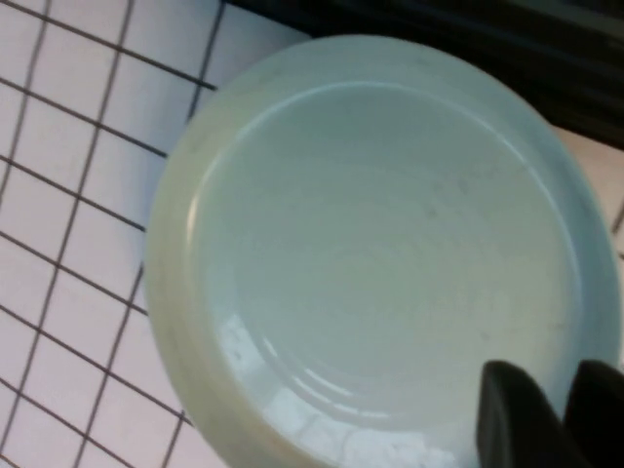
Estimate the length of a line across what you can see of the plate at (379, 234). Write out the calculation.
Real size ≈ 21.8 cm
Opposite edges: (146, 252), (612, 252)
Size in pixels = 612 − 146 = 466 px
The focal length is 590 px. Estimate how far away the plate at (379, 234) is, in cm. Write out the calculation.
Depth = focal length × real size / size in pixels = 590 × 21.8 / 466 = 27.6 cm
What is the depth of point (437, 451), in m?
0.282
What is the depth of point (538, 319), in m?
0.263
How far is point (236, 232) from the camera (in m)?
0.303
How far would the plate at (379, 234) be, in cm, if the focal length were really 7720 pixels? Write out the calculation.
Depth = focal length × real size / size in pixels = 7720 × 21.8 / 466 = 361.2 cm
